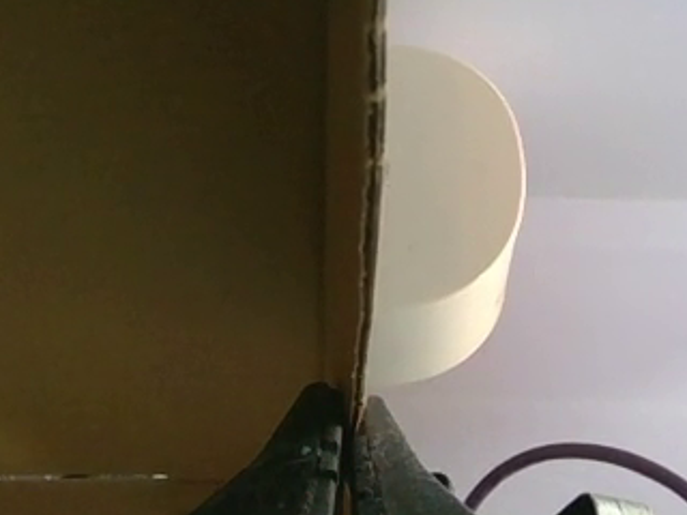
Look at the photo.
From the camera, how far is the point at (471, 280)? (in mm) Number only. 645
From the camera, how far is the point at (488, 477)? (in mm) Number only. 844
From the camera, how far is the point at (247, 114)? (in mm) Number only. 128
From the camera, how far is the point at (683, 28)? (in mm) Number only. 746
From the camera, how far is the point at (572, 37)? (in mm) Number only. 769
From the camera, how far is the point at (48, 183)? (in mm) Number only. 142
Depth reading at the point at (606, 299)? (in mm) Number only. 916
